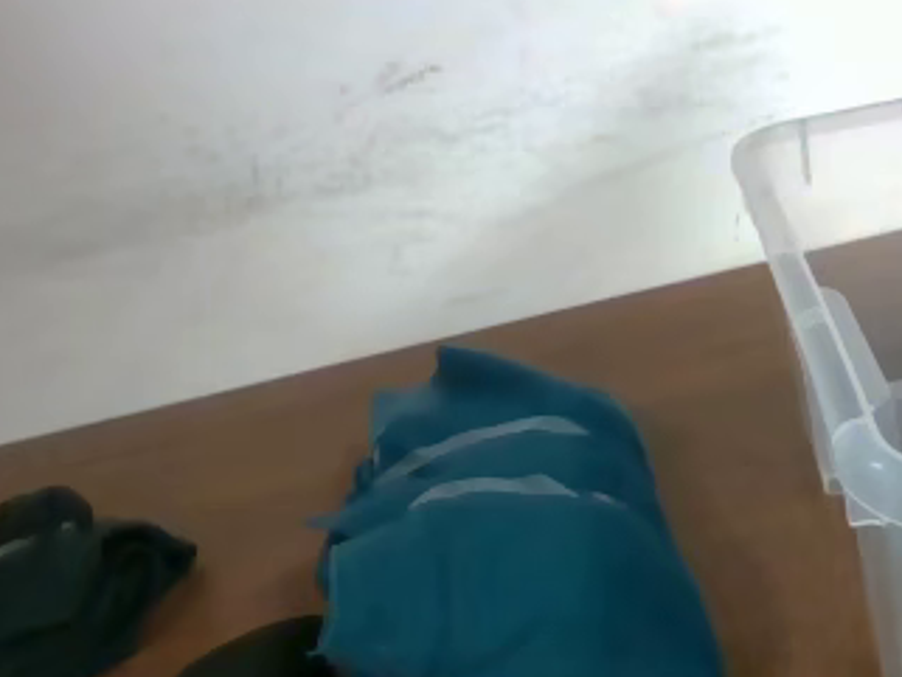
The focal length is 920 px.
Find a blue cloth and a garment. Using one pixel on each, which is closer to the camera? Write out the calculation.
Blue cloth: pixel (515, 641), depth: about 27.6 cm
Garment: pixel (4, 613), depth: about 39.0 cm
Comparison: 27.6 < 39.0
Closer to the camera: blue cloth
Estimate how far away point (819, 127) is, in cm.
37.6
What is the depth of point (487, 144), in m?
0.58
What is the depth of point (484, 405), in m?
0.41
